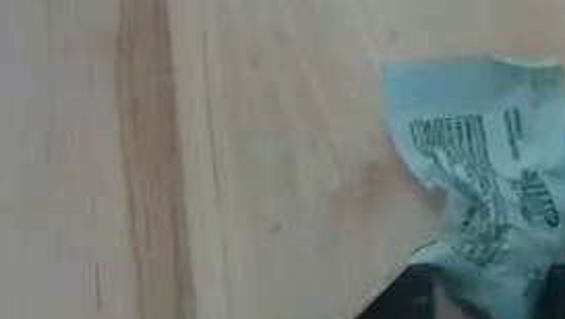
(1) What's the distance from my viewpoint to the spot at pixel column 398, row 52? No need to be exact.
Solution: It's about 13 cm away.
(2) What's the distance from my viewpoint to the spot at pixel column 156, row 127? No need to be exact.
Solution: It's about 14 cm away.
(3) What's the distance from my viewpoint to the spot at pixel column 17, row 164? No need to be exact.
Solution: It's about 14 cm away.
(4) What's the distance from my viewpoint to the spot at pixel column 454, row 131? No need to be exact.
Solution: It's about 11 cm away.
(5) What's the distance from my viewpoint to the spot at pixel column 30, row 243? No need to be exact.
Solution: It's about 13 cm away.
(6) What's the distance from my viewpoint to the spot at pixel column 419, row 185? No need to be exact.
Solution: It's about 12 cm away.
